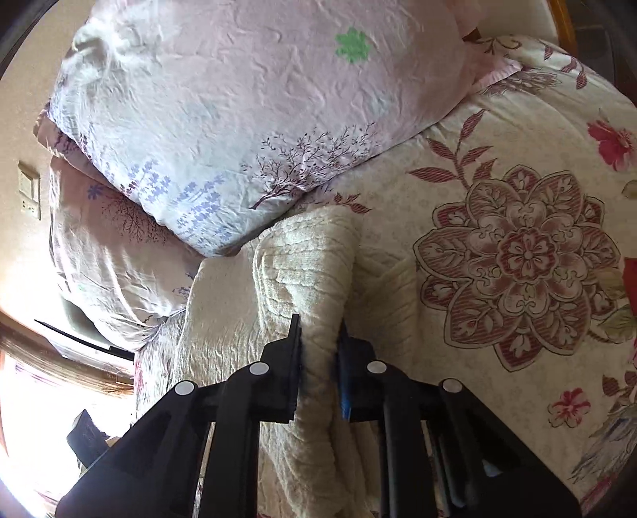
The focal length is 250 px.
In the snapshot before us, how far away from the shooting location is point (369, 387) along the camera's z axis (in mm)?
72

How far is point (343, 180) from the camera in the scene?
22.8cm

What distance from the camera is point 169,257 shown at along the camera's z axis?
11.68 inches

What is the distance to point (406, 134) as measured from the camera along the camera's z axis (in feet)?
0.601

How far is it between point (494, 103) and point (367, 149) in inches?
5.40

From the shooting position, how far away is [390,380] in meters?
0.070

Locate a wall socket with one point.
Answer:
(30,191)

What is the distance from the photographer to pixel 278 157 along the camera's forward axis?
181mm

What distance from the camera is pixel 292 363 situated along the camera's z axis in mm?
84

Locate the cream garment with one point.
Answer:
[314,271]

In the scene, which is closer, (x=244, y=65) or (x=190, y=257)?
(x=244, y=65)

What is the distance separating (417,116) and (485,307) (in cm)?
15.2

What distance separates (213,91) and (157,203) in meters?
0.150

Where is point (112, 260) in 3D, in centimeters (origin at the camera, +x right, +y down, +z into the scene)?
(-29.0, 0.2, 25.7)

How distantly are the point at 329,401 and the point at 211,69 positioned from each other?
0.198 metres

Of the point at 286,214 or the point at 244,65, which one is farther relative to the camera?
the point at 286,214

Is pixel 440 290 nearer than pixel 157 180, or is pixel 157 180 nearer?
pixel 440 290

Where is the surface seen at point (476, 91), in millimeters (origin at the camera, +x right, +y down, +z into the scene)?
(155, -164, 161)

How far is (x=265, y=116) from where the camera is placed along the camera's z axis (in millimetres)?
145
